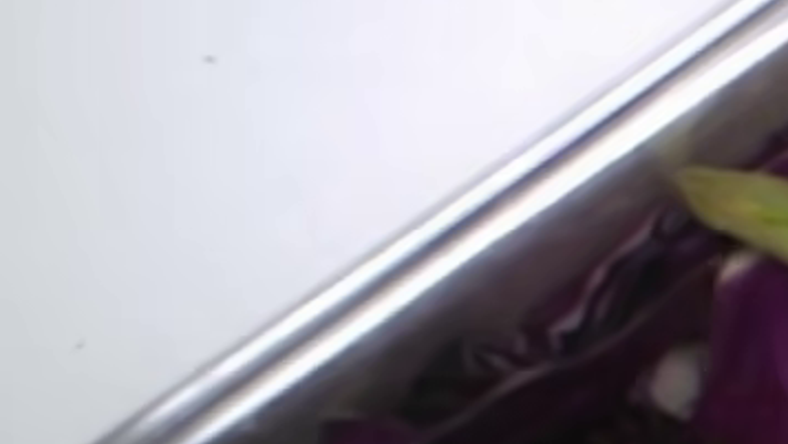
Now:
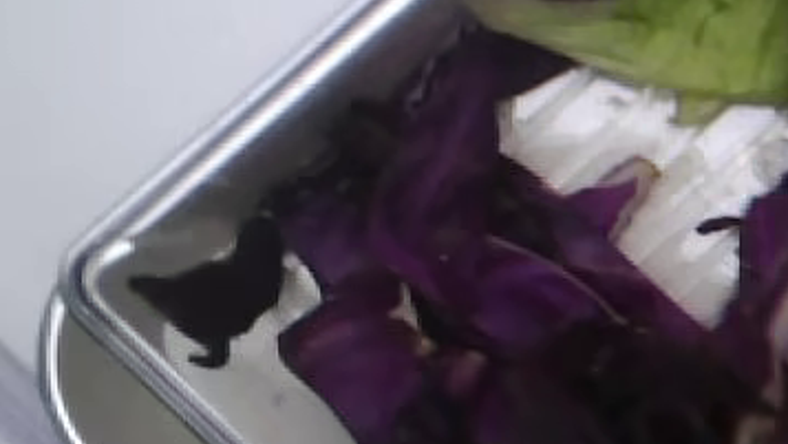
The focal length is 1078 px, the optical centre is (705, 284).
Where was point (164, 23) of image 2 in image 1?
[213, 175]
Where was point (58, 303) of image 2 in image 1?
out of view
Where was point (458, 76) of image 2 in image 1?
[640, 302]
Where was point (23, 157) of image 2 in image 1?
out of view
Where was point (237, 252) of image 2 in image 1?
out of view
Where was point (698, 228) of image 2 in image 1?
out of view
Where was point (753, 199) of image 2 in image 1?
out of view
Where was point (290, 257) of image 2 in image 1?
out of view
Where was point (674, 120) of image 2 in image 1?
out of view
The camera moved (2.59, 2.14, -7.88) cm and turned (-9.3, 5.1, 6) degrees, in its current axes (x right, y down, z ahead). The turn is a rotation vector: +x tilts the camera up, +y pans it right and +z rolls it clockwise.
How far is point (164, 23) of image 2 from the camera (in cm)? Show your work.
Match in image 1: (213, 175)
Lens distortion: small
Corrected for the turn = (213, 175) rotated by (9.3, -5.1, -6) degrees = (57, 46)
Disparity in x = 57 - 164 = -107 px
Pixels from centre = 57 - 705 = -648 px
Depth = (focal length · move right - pixels from centre · move ahead) / disparity = (1078 · 2.59 - (-648) · (-7.88)) / (-107) = (2792.02 - 5106.24) / (-107) = -2314.22 / (-107) = 21.6 cm
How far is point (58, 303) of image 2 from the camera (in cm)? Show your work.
Match in image 1: out of view, so can't triangulate
Estimated depth ≈ 18.9 cm
